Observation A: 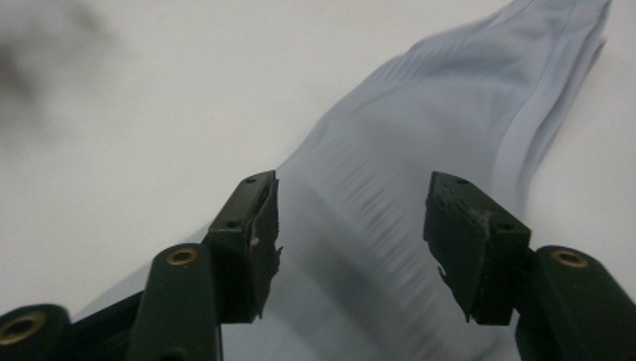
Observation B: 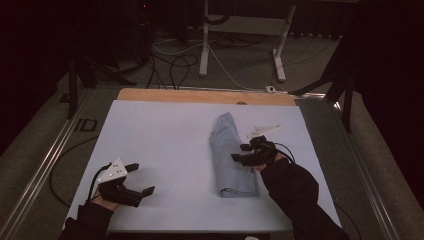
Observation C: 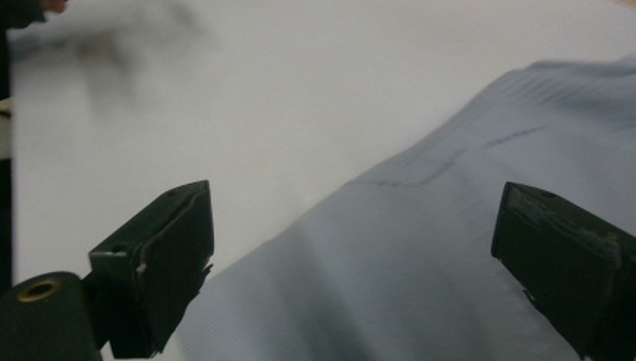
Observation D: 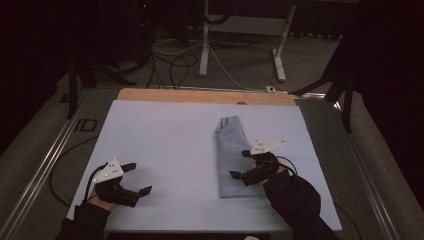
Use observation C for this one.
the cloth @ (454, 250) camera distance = 16.4 centimeters.
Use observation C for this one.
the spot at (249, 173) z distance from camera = 22.6 centimeters.
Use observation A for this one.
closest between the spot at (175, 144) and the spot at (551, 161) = The spot at (551, 161).
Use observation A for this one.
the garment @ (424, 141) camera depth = 20.1 centimeters.
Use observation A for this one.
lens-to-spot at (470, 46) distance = 20.5 centimeters.
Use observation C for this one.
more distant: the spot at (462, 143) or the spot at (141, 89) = The spot at (141, 89).
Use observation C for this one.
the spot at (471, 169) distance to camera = 18.8 centimeters.
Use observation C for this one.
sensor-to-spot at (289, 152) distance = 23.3 centimeters.
